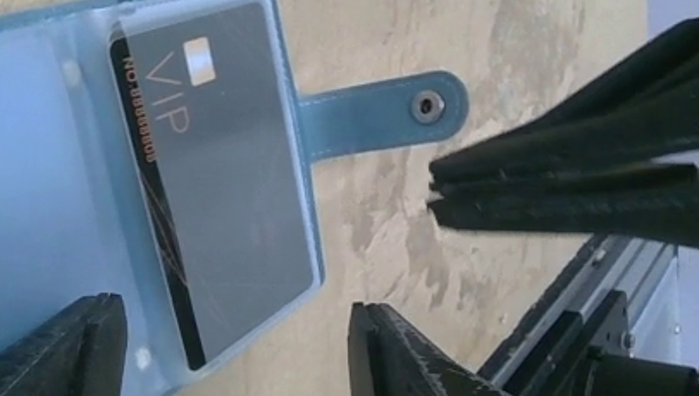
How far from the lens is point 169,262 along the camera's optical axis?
0.179 m

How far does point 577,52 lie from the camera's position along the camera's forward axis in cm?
47.6

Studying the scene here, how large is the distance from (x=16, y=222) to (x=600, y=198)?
111 mm

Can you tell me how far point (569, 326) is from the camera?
485 mm

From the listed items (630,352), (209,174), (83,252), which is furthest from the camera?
(630,352)

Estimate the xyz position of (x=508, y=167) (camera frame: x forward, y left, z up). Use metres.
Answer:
(0.157, -0.032, 0.006)

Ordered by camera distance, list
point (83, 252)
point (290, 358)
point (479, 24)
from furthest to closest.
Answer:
point (479, 24), point (290, 358), point (83, 252)

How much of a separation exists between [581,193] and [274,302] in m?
0.097

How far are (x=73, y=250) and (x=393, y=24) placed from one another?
176 millimetres

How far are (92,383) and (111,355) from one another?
0.054 ft

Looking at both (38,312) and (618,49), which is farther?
(618,49)

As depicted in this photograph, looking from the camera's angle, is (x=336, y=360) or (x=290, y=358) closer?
(x=290, y=358)

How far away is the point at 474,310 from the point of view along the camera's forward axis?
14.42 inches

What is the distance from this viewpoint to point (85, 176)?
0.151m

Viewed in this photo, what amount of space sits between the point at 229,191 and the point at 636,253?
1.624 ft

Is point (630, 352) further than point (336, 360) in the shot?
Yes

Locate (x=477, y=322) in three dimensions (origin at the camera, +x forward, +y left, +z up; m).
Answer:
(0.370, -0.061, -0.061)

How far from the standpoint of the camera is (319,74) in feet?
0.818

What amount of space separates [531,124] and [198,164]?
0.080 metres

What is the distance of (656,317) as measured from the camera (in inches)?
26.45

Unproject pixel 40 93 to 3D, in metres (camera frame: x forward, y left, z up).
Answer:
(0.130, 0.057, 0.019)

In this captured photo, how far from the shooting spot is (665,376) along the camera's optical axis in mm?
449

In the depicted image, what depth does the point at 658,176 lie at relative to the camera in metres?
0.150
